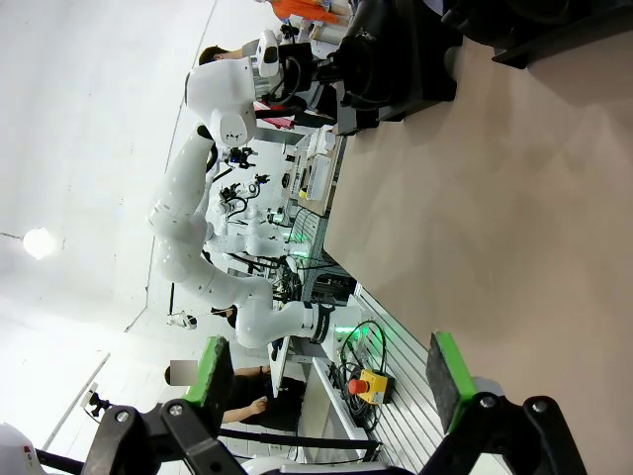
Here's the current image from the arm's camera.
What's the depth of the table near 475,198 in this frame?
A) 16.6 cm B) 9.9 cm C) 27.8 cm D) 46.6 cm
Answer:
D)
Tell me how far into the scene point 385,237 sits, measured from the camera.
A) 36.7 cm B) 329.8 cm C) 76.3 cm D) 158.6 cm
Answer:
C)
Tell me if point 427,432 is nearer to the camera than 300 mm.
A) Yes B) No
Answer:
B)
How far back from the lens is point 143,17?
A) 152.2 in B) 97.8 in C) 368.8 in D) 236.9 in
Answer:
A)
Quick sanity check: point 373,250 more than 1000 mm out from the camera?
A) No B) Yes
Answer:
A)
